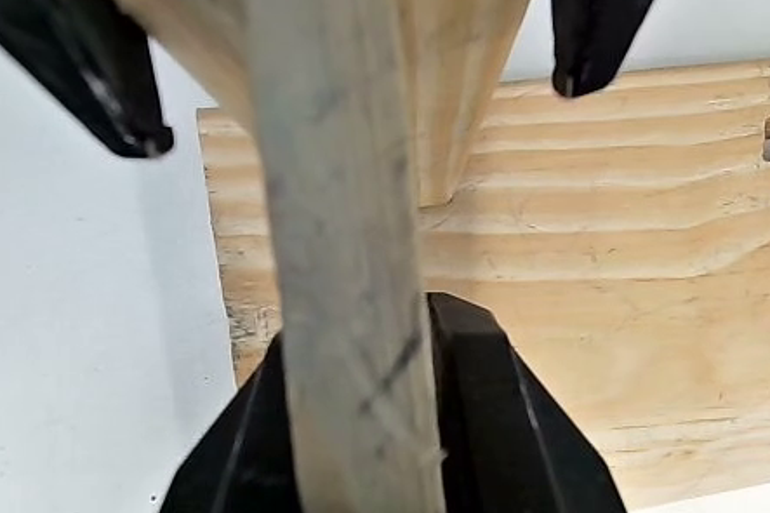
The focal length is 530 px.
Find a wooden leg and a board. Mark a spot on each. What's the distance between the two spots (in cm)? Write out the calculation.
Wooden leg: at (324, 225), depth ≈ 5.4 cm
Board: at (678, 277), depth ≈ 13.6 cm
Gap across the image ≈ 8.2 cm
Depth gap = 13.6 − 5.4 = 8.2 cm
Total distance = √(gap across the image² + depth gap²) = √(8.2² + 8.2²) = 11.6 cm
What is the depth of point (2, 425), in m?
0.162
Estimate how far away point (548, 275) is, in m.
0.133
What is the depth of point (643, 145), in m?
0.133
